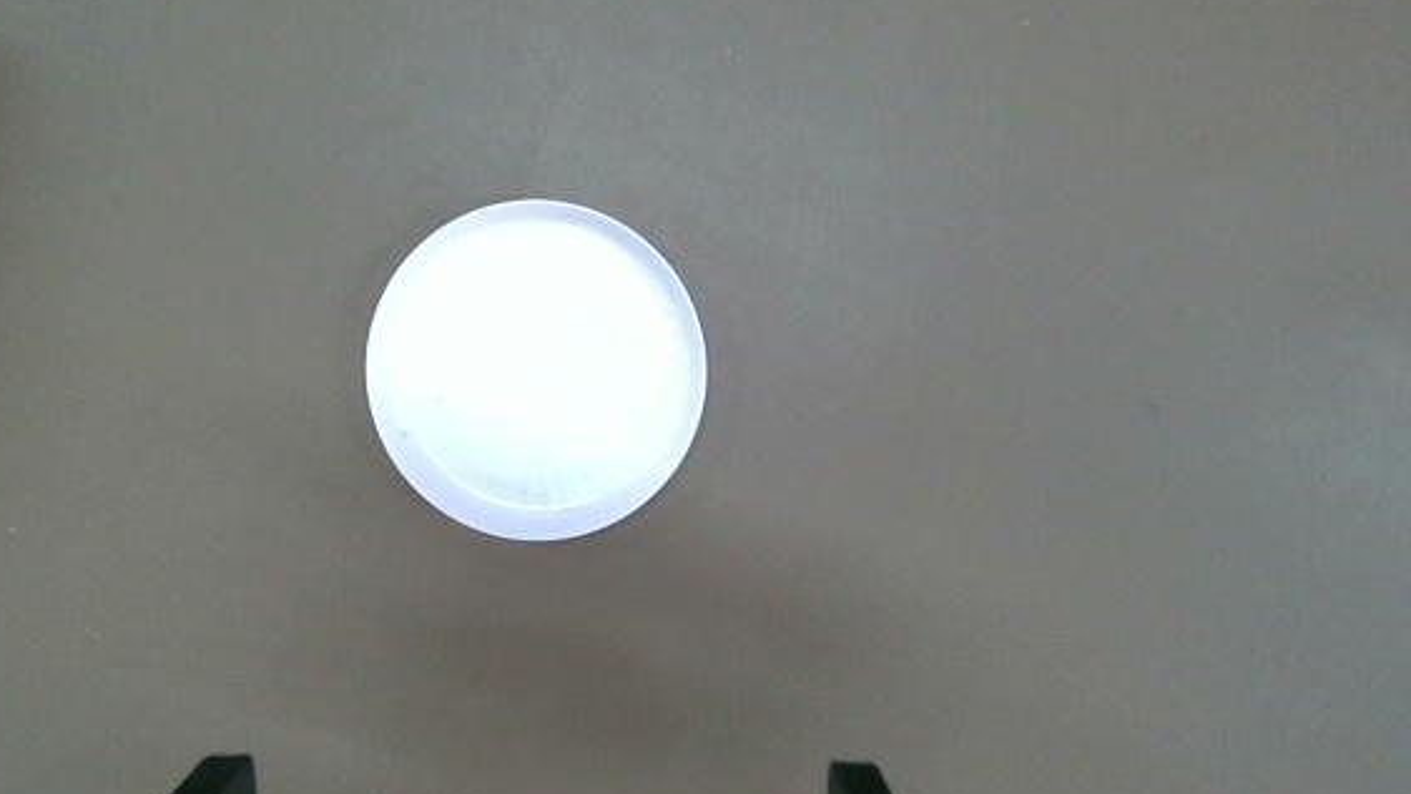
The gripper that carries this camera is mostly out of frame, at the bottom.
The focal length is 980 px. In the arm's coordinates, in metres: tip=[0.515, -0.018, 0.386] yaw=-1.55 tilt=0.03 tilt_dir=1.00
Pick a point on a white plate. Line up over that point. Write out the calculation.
White plate: at (538, 363)
Spot straight below the gripper: (605, 469)
Error right in the picture ~ -0.037 m
Error up in the picture ~ 0.061 m
Picture right, in the arm's axes = (cos(yaw), sin(yaw)) = (cos(-1.55), sin(-1.55)) = (0.021, -1.000)
Picture up, in the arm's axes = (-sin(yaw), cos(yaw)) = (1.000, 0.021)
Move = error right * picture right + error up * picture up = -0.037 * (0.021, -1.000) + 0.061 * (1.000, 0.021) = (0.060, 0.038) m
New position = tip + move = (0.515, -0.018) + (0.060, 0.038) = (0.575, 0.020) m
Length of the move = sqrt(0.060**2 + 0.038**2) = 0.071 m
Lined up before the move (within 0.02 m)? 0.071 >= 0.02, so no
